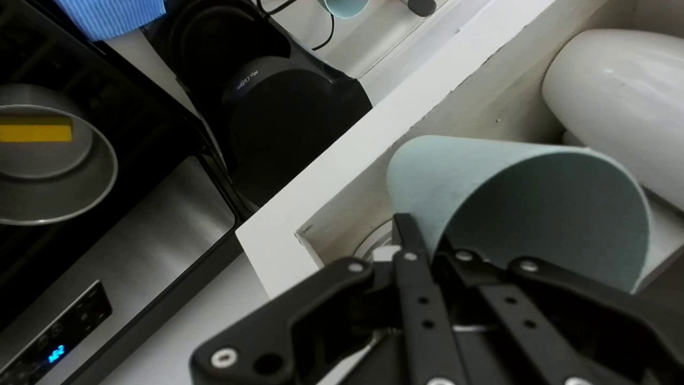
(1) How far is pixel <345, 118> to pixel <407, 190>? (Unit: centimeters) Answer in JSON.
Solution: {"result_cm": 32.2}
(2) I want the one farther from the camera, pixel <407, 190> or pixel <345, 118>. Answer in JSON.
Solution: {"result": "pixel <345, 118>"}
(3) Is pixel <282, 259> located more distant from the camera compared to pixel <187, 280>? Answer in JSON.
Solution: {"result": false}
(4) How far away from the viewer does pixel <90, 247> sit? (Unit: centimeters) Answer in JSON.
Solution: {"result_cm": 67.1}
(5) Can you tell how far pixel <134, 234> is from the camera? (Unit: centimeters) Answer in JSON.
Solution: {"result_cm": 64.1}
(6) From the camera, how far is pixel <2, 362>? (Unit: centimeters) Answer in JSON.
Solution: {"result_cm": 65.7}
